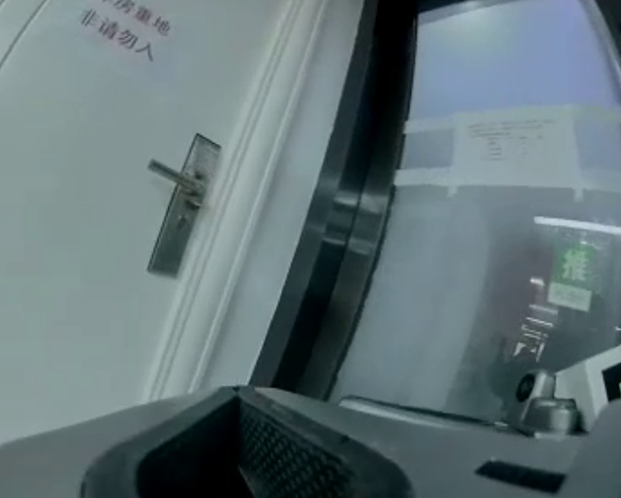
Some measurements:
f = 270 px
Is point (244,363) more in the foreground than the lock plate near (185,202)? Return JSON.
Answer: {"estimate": false}
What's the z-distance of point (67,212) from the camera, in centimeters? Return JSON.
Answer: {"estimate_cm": 37.3}
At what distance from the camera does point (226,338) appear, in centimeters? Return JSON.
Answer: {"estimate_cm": 64.0}
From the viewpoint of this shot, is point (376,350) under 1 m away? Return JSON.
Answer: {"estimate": true}
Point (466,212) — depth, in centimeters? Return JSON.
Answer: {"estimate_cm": 70.4}
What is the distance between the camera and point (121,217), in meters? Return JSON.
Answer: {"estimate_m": 0.454}
